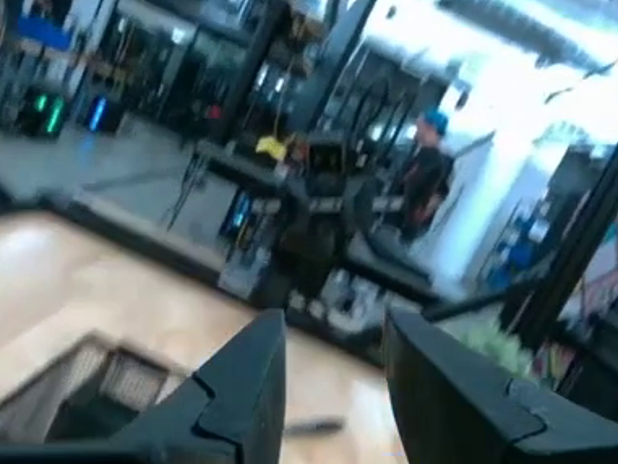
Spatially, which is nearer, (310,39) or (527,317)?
(527,317)

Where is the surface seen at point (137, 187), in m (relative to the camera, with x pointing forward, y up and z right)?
(4.647, 0.402, -1.554)

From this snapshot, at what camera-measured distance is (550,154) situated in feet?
15.465

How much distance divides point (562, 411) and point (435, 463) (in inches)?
0.93

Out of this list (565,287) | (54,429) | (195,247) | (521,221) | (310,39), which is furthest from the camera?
(521,221)

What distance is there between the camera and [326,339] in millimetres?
774

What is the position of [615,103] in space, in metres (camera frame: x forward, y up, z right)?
(4.559, 1.094, 2.589)

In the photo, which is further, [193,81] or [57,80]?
[193,81]

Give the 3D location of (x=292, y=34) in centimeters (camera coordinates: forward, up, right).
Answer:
(141.6, 53.2, -4.6)

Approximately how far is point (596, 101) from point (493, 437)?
5210mm

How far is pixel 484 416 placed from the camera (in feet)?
0.213

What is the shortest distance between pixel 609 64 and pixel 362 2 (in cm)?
388.1

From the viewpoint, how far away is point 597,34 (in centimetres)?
415.1

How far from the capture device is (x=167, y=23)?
5.202m

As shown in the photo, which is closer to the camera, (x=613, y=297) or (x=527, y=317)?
(x=527, y=317)

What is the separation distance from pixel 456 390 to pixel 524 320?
0.759 meters

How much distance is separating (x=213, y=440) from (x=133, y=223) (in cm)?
84.3

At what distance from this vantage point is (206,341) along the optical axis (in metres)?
0.601

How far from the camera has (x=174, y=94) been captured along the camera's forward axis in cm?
537.8

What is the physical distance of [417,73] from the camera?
444.6 centimetres

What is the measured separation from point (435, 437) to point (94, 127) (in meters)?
5.842

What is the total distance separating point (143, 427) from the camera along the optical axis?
6.1cm

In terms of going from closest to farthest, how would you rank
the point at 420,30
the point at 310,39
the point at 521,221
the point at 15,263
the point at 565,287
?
1. the point at 15,263
2. the point at 565,287
3. the point at 310,39
4. the point at 420,30
5. the point at 521,221
